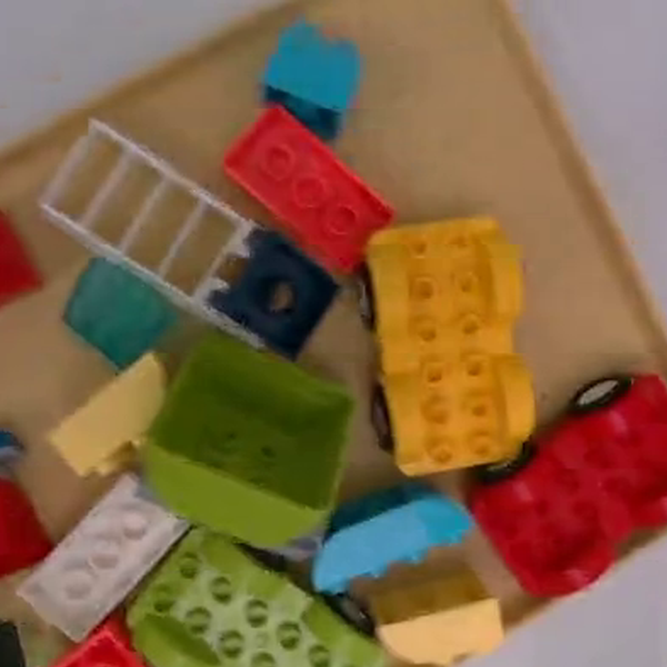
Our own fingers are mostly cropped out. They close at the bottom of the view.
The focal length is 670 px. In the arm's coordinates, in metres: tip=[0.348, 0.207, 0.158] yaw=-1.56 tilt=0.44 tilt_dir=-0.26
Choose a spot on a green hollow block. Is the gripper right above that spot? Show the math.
Green hollow block: pixel (250, 433)
Spot straight below the gripper: (305, 509)
Error right in the picture ~ -0.018 m
Error up in the picture ~ 0.022 m
Picture right, in the arm's axes = (cos(yaw), sin(yaw)) = (cos(-1.56), sin(-1.56)) = (0.011, -1.000)
Picture up, in the arm's axes = (-sin(yaw), cos(yaw)) = (1.000, 0.011)
Move = error right * picture right + error up * picture up = -0.018 * (0.011, -1.000) + 0.022 * (1.000, 0.011) = (0.022, 0.018) m
Target = tip + move = (0.348, 0.207) + (0.022, 0.018) = (0.370, 0.225) m
Distance to move = sqrt(0.022**2 + 0.018**2) = 0.028 m
Lined up (within 0.02 m)? 0.028 >= 0.02, so no
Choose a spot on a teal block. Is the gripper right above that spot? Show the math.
Teal block: pixel (392, 532)
Spot straight below the gripper: (305, 509)
Error right in the picture ~ 0.035 m
Error up in the picture ~ -0.016 m
Picture right, in the arm's axes = (cos(yaw), sin(yaw)) = (cos(-1.56), sin(-1.56)) = (0.011, -1.000)
Picture up, in the arm's axes = (-sin(yaw), cos(yaw)) = (1.000, 0.011)
Move = error right * picture right + error up * picture up = 0.035 * (0.011, -1.000) + (-0.016) * (1.000, 0.011) = (-0.016, -0.035) m
Target = tip + move = (0.348, 0.207) + (-0.016, -0.035) = (0.332, 0.172) m
Distance to move = sqrt((-0.016)**2 + (-0.035)**2) = 0.038 m
Lined up (within 0.02 m)? 0.038 >= 0.02, so no
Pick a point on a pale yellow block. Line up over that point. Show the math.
Pale yellow block: pixel (438, 620)
Spot straight below the gripper: (305, 509)
Error right in the picture ~ 0.053 m
Error up in the picture ~ -0.052 m
Picture right, in the arm's axes = (cos(yaw), sin(yaw)) = (cos(-1.56), sin(-1.56)) = (0.011, -1.000)
Picture up, in the arm's axes = (-sin(yaw), cos(yaw)) = (1.000, 0.011)
Move = error right * picture right + error up * picture up = 0.053 * (0.011, -1.000) + (-0.052) * (1.000, 0.011) = (-0.051, -0.054) m
Target = tip + move = (0.348, 0.207) + (-0.051, -0.054) = (0.297, 0.153) m
Distance to move = sqrt((-0.051)**2 + (-0.054)**2) = 0.074 m
Lined up before moving (within 0.02 m)? 0.074 >= 0.02, so no
